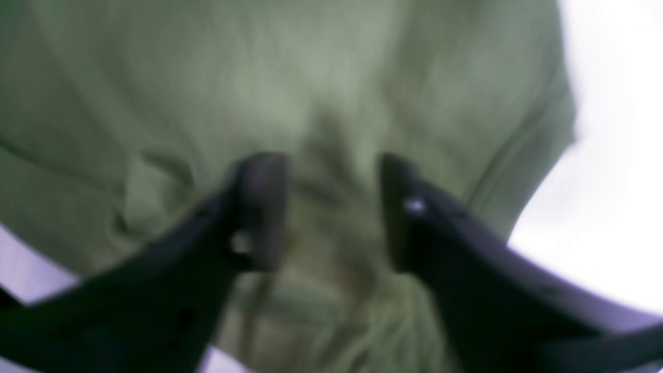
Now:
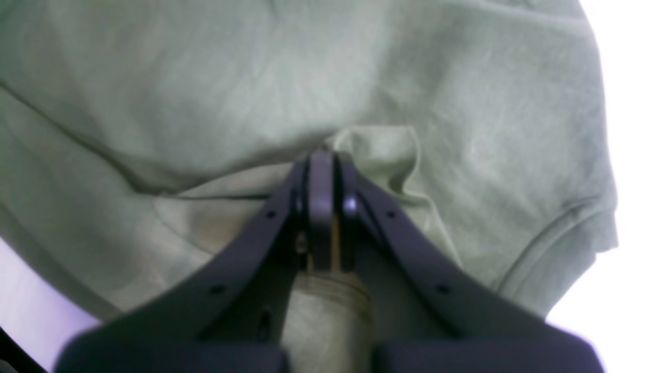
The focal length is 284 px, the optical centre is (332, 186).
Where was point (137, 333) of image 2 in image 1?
on the gripper
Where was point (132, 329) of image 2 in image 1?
on the gripper
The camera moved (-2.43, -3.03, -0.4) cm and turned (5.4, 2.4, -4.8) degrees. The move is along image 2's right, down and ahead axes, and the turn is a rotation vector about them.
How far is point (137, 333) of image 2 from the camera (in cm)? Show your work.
Same point in image 1: it moves with the camera, so can't triangulate
Estimated depth: about 4.8 cm
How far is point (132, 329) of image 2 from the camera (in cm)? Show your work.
Same point in image 1: it moves with the camera, so can't triangulate
Estimated depth: about 4.8 cm
